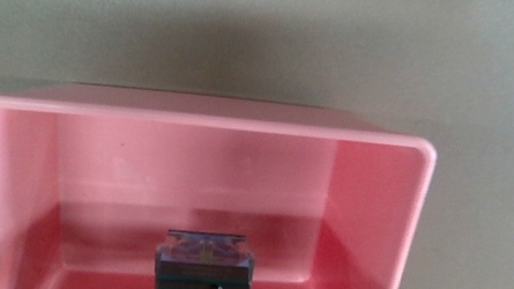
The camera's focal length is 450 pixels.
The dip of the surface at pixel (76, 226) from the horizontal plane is 2°.
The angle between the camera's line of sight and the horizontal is 72°.
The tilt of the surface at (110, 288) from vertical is 7°.
